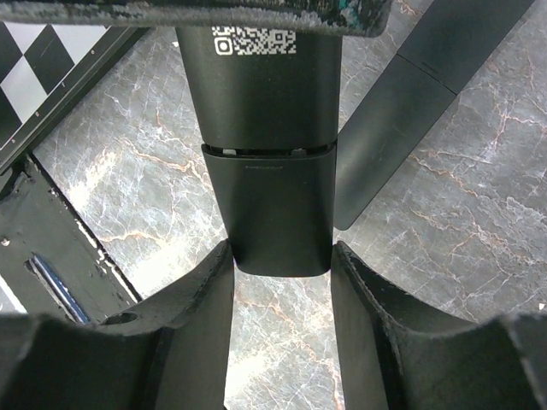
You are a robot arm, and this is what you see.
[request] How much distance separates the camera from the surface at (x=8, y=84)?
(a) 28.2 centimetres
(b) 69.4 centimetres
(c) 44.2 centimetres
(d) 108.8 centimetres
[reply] a
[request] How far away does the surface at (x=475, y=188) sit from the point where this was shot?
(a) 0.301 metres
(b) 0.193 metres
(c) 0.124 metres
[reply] b
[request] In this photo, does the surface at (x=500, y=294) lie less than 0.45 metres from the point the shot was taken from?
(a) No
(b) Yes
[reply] b
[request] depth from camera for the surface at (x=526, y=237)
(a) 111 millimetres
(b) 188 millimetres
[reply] b
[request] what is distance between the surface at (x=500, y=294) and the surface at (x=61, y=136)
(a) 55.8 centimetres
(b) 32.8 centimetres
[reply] b
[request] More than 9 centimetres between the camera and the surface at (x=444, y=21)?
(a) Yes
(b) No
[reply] a
